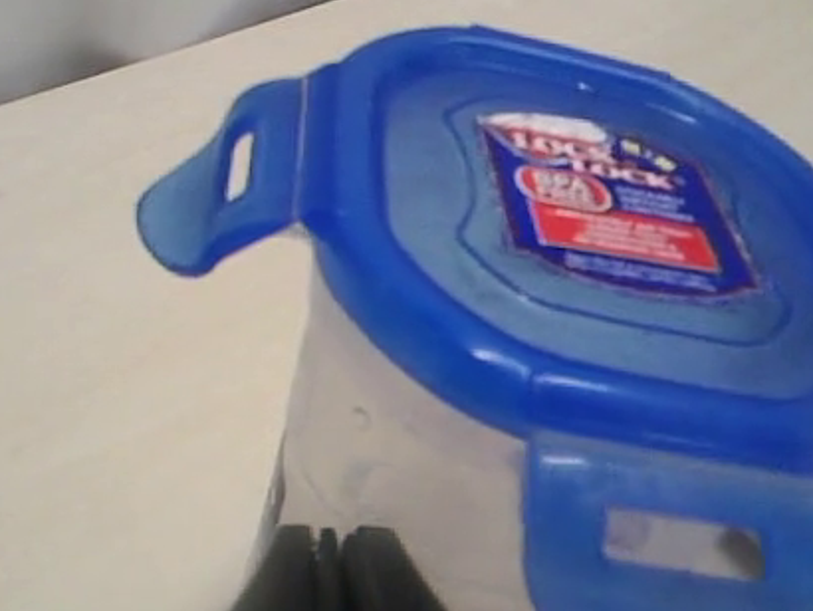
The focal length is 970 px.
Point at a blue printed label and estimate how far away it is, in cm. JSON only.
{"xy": [615, 211], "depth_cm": 13.3}
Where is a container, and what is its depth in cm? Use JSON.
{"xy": [605, 328], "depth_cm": 11.6}
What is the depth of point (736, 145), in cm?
15.2
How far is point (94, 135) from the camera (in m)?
0.40
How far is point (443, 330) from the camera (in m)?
0.11
